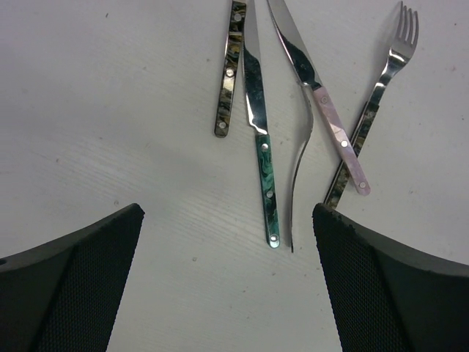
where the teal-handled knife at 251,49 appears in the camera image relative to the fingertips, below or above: above
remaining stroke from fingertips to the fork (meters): 0.181
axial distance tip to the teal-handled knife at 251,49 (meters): 0.178
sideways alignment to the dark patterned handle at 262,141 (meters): right by 0.031
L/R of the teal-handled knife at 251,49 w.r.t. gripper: right
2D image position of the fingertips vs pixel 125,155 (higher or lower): lower
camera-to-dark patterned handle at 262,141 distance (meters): 0.270
